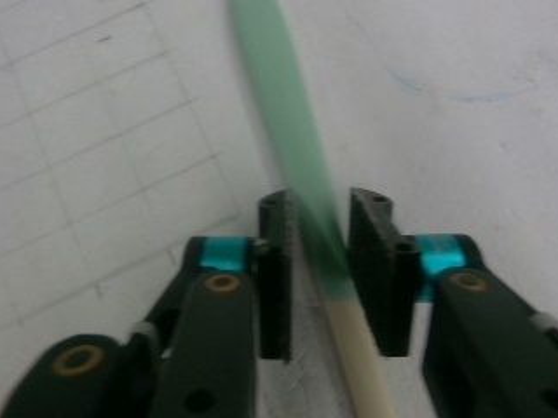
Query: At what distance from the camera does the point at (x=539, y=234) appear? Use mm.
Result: Around 108 mm.
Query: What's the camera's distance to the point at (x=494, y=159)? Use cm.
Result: Around 11.2 cm.
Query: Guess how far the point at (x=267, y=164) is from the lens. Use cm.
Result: Around 11.4 cm.
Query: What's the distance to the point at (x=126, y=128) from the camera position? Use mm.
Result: Around 118 mm.
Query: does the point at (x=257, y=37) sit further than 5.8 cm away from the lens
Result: Yes.
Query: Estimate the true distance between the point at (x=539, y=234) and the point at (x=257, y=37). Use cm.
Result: Around 10.4 cm.
